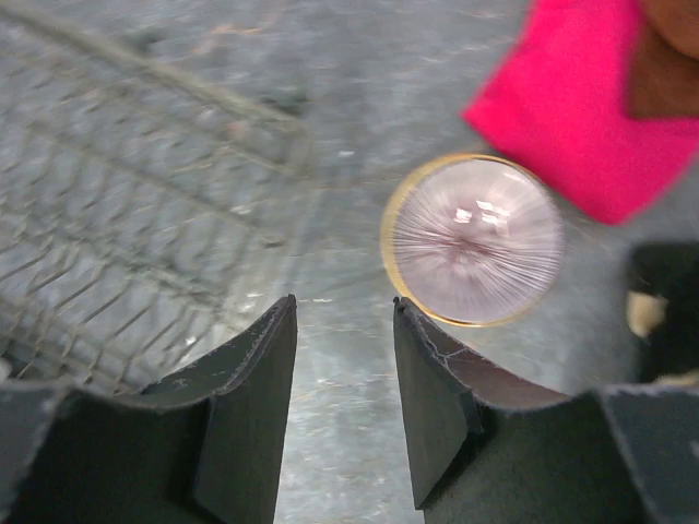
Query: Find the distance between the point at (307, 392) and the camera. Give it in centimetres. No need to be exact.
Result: 38 centimetres
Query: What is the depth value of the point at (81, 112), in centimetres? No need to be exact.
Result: 40 centimetres
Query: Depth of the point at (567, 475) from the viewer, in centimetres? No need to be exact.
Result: 4 centimetres
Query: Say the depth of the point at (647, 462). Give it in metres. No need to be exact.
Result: 0.03 metres
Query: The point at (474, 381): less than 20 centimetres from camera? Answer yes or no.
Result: yes
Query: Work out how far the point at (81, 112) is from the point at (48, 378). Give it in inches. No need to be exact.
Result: 10 inches
